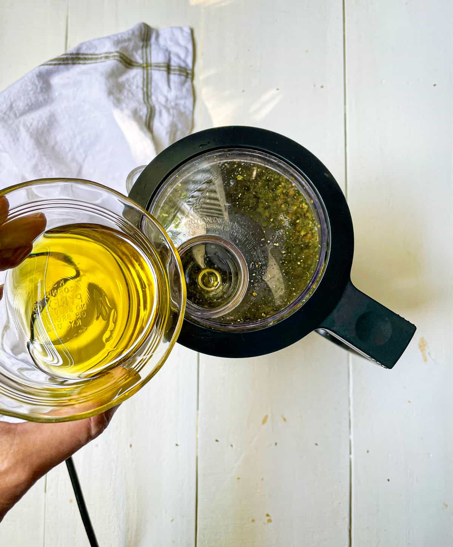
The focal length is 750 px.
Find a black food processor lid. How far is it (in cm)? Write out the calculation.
Location: (262, 246)
Edge pixels: (173, 145), (385, 366)
Size in pixels = √((385 - 173)² + (366 - 145)²) = 306 px
Real size ≈ 17.3 cm
Distance = focal length · real size / size in pixels = 750 · 17.3 / 306 = 42.4 cm
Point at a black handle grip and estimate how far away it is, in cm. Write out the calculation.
Location: (369, 327)
Edge pixels: (336, 307), (405, 349)
Size in pixels = √((405 - 336)² + (349 - 307)²) = 81 px
Real size ≈ 4.3 cm
Distance = focal length · real size / size in pixels = 750 · 4.3 / 81 = 39.8 cm
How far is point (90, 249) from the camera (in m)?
0.400
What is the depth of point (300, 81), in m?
0.511
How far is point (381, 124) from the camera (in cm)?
51.1
